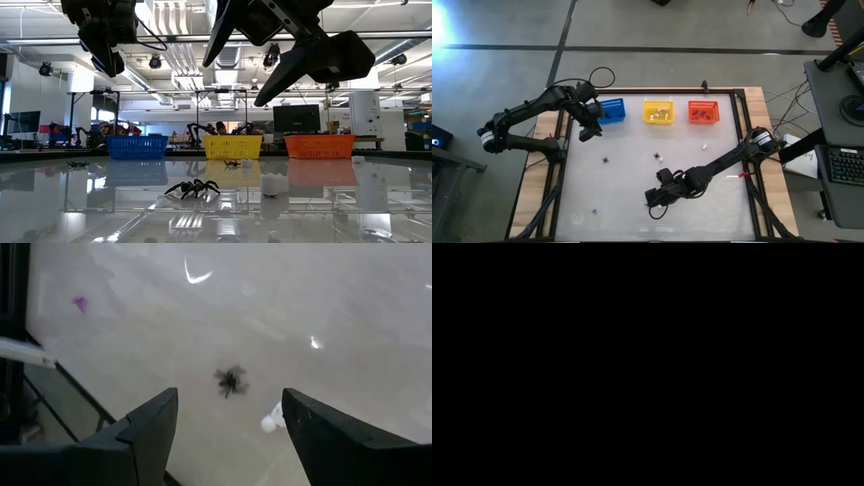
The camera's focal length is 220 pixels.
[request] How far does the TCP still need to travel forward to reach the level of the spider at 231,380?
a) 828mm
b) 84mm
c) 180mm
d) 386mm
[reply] b) 84mm
